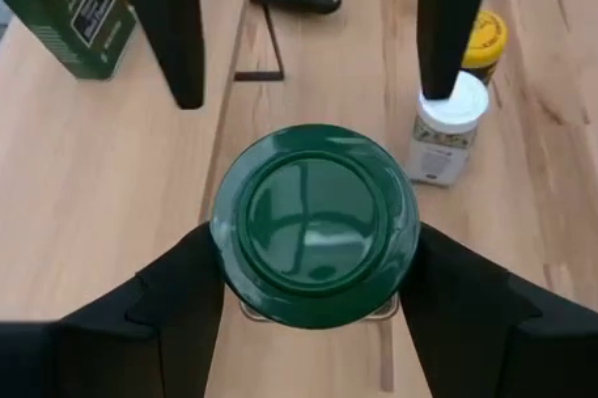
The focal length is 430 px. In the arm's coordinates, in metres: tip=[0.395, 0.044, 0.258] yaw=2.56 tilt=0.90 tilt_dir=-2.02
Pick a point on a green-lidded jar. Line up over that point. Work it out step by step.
Green-lidded jar: pixel (313, 221)
Spot straight below the gripper: (313, 240)
Gap right in the image ≈ 0.002 m
Gap up in the image ≈ -0.005 m, ignoring height (the point only appears above the landing spot because of the viewpoint)
Image right, in the arm's axes = (cos(yaw), sin(yaw)) = (cos(2.56), sin(2.56)) = (-0.836, 0.549)
Image up, in the arm's axes = (-sin(yaw), cos(yaw)) = (-0.549, -0.836)
Move = gap right × image right + gap up × image up = 0.002 × (-0.836, 0.549) + (-0.005) × (-0.549, -0.836) = (0.001, 0.005) m
Target = tip + move = (0.395, 0.044) + (0.001, 0.005) = (0.396, 0.049) m
Length of the move = √(0.001² + 0.005²) = 0.005 m
Lined up to begin with (within 0.02 m)? 0.005 < 0.02, so yes
